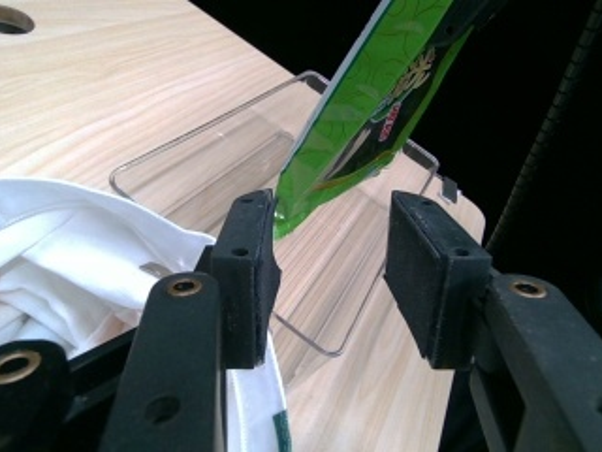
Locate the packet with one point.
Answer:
[367,113]

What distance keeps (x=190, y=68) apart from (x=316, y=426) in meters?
0.39

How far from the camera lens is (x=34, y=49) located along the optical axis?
1.219 ft

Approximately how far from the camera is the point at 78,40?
40.6 cm

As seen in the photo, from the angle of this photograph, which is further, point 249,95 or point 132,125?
point 249,95

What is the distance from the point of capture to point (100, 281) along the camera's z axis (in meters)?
0.19

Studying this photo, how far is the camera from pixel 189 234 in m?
0.18

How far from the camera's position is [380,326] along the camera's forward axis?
13.19 inches

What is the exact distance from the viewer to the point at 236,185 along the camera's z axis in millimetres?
369

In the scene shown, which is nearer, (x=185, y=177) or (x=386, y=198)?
(x=185, y=177)

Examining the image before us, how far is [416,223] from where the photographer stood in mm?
94

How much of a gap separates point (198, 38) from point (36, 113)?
24.4 centimetres

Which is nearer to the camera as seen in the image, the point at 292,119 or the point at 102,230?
the point at 102,230

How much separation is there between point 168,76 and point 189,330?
0.42 meters

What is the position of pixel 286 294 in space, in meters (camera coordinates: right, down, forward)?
(-0.011, 0.053, 0.316)

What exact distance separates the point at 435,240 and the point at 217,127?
1.175ft

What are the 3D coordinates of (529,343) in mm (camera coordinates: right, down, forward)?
(34, 17, 60)

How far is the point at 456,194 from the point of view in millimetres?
515
